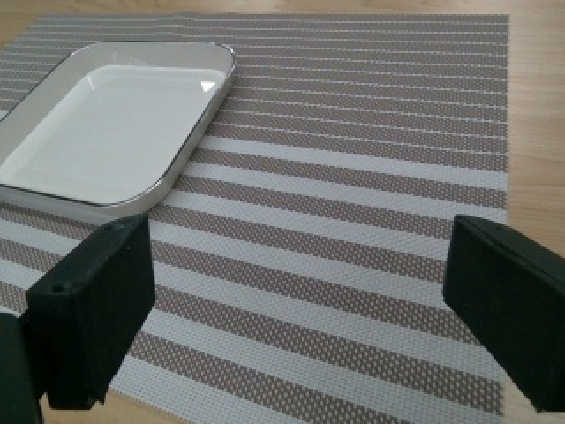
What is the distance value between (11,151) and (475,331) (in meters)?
0.301

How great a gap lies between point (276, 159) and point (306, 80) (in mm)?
75

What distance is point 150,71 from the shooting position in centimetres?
30.0

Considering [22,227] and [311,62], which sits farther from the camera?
[311,62]

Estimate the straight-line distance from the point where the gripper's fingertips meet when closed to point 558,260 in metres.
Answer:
0.062

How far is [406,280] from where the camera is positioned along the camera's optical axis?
0.168m

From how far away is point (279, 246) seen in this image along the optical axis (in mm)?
188

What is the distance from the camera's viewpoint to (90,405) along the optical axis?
0.068m

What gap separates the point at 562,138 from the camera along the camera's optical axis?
0.201 metres

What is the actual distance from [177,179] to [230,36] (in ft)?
0.507

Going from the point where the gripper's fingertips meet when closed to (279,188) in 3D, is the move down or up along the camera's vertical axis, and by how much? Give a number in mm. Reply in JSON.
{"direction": "up", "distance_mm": 19}

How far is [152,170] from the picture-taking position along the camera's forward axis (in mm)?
233

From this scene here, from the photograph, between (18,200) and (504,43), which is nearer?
(18,200)

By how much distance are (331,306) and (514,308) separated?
9.8cm

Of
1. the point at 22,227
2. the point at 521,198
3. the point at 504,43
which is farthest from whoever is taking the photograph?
the point at 504,43

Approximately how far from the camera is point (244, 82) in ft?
0.897

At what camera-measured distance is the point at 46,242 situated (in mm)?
211

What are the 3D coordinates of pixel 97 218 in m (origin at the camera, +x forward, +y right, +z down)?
(0.211, -0.104, 0.003)

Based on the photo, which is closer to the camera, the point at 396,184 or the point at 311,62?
the point at 396,184

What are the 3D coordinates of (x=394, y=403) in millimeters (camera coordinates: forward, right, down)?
(141, 41, 70)

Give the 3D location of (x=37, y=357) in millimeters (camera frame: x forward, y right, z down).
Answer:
(63, -42, 25)

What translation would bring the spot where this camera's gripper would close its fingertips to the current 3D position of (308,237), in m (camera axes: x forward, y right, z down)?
(0.076, 0.008, 0.006)

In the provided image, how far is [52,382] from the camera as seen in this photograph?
66 mm

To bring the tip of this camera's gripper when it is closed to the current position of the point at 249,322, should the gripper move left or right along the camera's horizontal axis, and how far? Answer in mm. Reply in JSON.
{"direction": "left", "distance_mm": 19}

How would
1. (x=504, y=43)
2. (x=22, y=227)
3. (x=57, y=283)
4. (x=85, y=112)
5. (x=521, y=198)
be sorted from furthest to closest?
(x=85, y=112) → (x=504, y=43) → (x=22, y=227) → (x=521, y=198) → (x=57, y=283)

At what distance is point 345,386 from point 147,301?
3.57 inches
